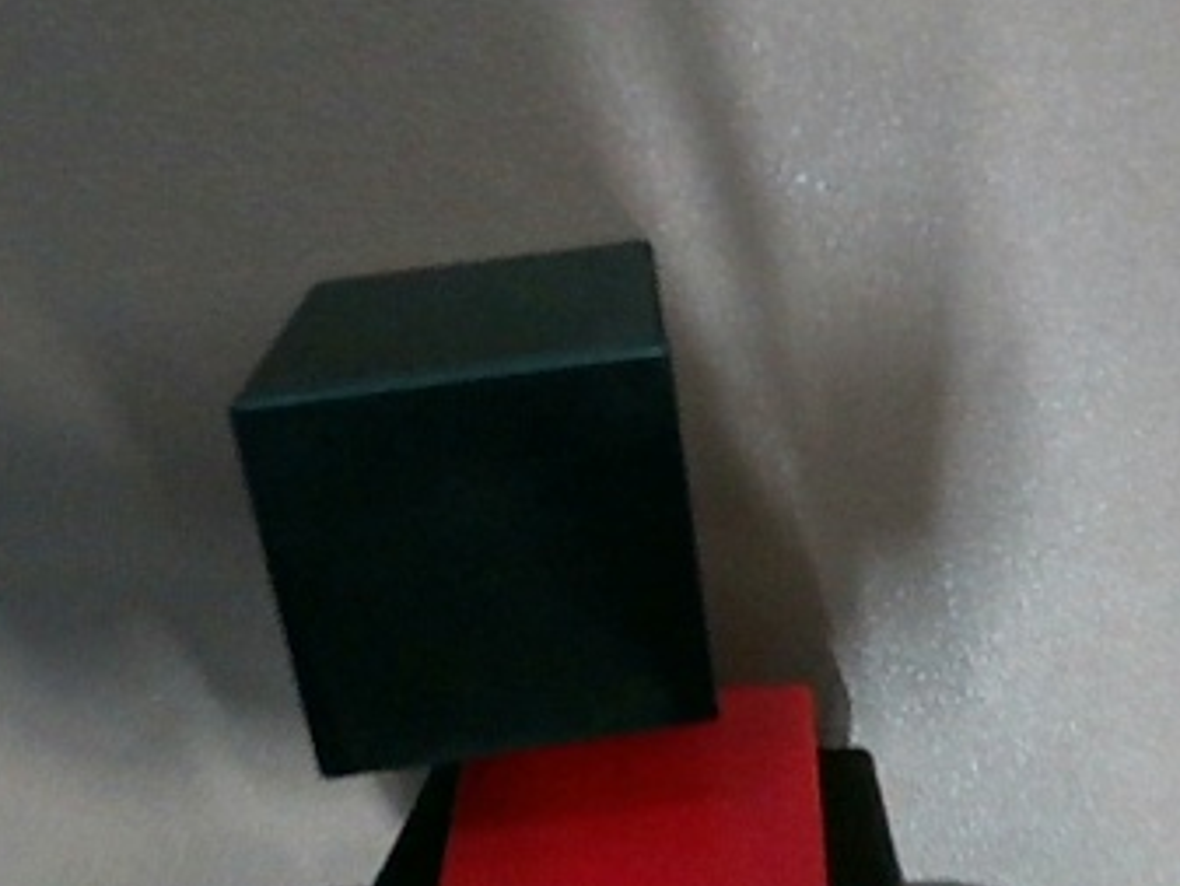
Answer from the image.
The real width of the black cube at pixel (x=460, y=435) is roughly 3.4 cm.
